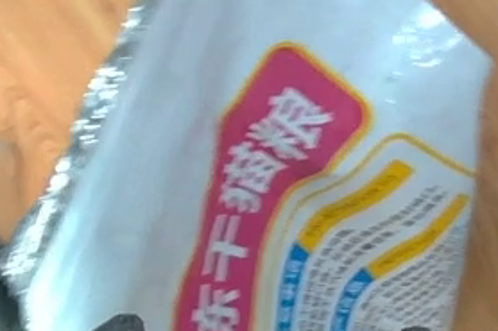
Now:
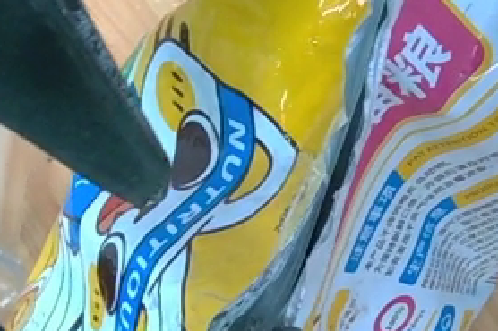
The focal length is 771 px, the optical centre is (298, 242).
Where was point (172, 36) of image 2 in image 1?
hidden
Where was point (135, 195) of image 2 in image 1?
moved
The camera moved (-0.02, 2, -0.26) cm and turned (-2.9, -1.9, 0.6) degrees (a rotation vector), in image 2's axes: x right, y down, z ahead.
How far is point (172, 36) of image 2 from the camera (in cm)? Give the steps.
Same point in image 1: hidden, so can't triangulate
Estimated depth ≈ 23.2 cm
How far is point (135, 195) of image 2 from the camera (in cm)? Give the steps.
Same point in image 1: it moved, so can't triangulate
Estimated depth ≈ 17.5 cm
